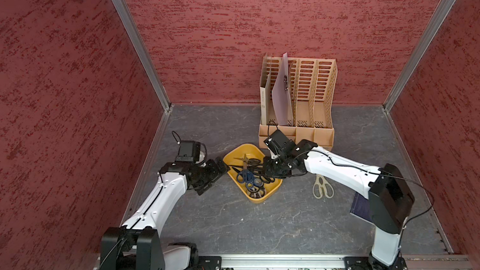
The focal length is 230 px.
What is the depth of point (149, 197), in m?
0.508
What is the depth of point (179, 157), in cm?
68.0
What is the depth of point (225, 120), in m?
1.167
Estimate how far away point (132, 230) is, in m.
0.431
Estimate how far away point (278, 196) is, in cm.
91.8
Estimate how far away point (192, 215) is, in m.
0.867
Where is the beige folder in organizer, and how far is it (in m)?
(264, 112), 0.963 m
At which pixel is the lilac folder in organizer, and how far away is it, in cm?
(283, 112), 109.9 cm
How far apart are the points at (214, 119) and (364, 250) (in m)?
0.848
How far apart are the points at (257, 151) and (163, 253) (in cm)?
57.6
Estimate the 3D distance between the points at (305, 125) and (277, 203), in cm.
41.8
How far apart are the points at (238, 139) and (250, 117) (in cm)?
14.8
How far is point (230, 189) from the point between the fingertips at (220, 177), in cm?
9.6
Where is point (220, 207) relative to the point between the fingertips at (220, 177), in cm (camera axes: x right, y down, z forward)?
-0.2, 12.1, 2.1
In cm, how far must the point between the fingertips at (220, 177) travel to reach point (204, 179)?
13.1
